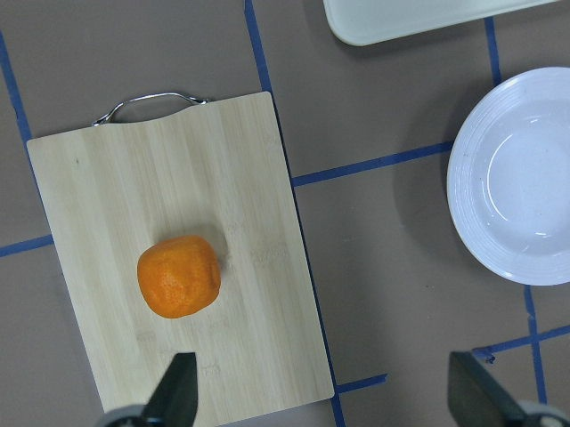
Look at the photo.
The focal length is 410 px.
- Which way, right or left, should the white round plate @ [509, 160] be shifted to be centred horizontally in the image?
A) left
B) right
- A
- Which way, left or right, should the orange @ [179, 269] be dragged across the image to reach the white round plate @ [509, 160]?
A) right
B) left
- A
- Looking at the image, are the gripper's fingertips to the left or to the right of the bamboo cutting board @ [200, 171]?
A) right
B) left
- A
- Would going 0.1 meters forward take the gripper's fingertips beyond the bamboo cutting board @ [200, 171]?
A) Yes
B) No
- B
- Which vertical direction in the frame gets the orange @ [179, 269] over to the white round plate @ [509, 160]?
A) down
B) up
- B
